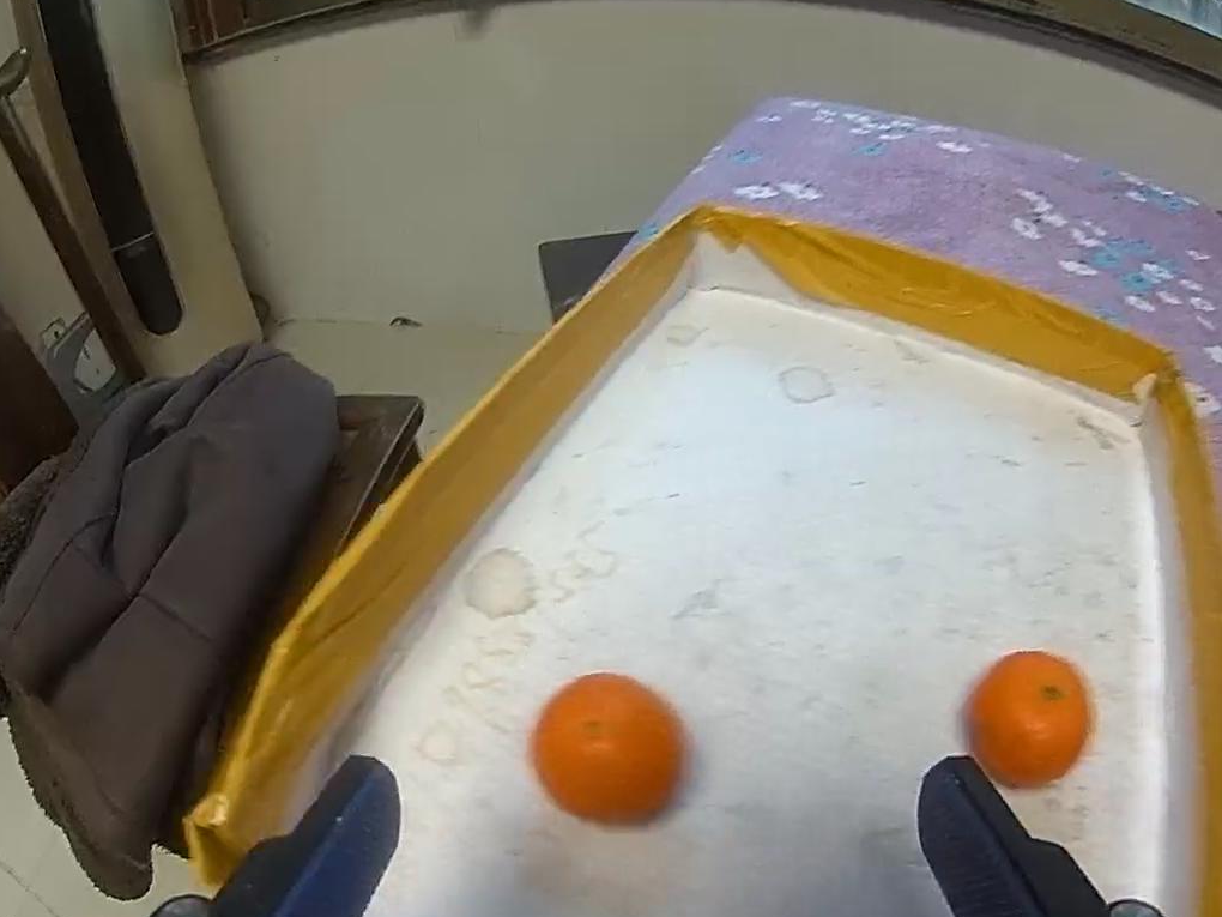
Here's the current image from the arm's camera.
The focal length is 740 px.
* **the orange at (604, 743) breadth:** 3.3cm
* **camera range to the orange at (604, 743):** 15.1cm
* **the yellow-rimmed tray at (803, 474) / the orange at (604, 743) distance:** 13.2cm
